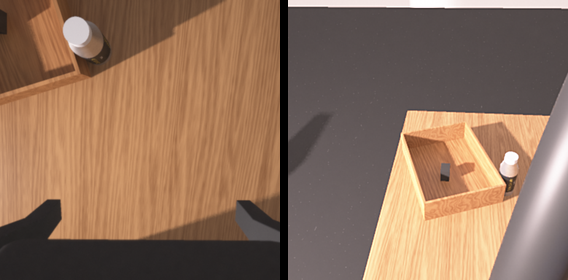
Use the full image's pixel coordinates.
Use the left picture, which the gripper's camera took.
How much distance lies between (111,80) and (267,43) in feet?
0.844

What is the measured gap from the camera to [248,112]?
0.402m

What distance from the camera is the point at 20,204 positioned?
44.6 centimetres

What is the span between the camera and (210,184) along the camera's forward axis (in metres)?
0.426

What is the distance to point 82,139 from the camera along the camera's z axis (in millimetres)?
421

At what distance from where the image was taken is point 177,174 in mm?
425

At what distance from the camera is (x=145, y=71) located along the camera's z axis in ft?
1.303

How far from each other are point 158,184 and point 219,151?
0.399ft

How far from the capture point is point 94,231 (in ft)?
1.475

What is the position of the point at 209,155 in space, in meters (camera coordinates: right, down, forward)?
(0.120, 0.027, 0.417)

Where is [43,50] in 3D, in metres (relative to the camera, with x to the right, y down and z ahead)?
(-0.158, -0.145, 0.395)

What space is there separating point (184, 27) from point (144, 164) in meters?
0.234

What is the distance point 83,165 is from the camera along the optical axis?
1.406 feet

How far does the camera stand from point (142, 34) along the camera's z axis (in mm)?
388

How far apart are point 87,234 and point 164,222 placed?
0.146 m

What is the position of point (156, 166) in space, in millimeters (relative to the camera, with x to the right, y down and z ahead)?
(28, 47, 424)

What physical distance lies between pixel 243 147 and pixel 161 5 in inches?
10.57
